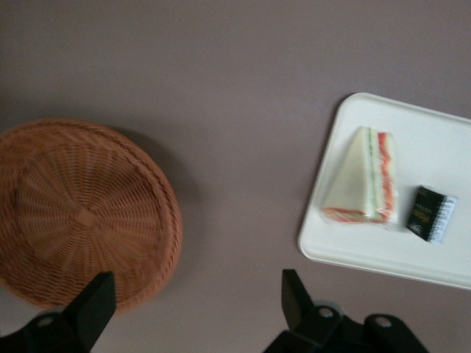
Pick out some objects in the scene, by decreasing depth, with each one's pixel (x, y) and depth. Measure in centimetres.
white tray: [433, 148], 43.1 cm
brown wicker basket: [79, 200], 42.3 cm
small black packet: [429, 217], 41.2 cm
sandwich wedge: [363, 189], 36.6 cm

